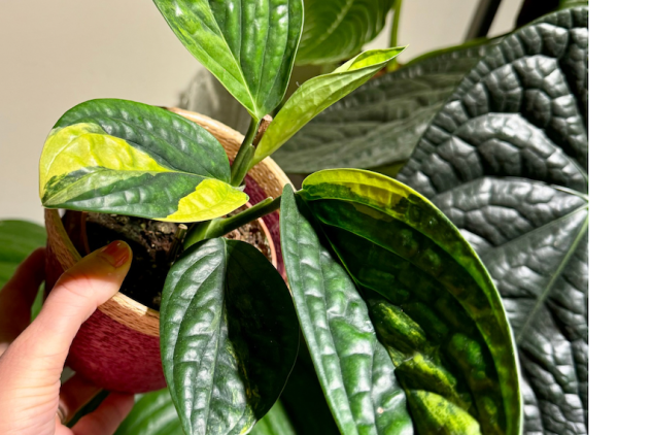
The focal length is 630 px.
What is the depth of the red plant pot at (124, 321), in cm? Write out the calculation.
Opposite edges: (66, 362), (280, 168)
Physical size ~ 20.5 cm
Size in pixels = sqrt((280 - 66)**2 + (362 - 168)**2) = 289 px
Depth = focal length * physical size / size in pixels = 630 * 20.5 / 289 = 44.7 cm
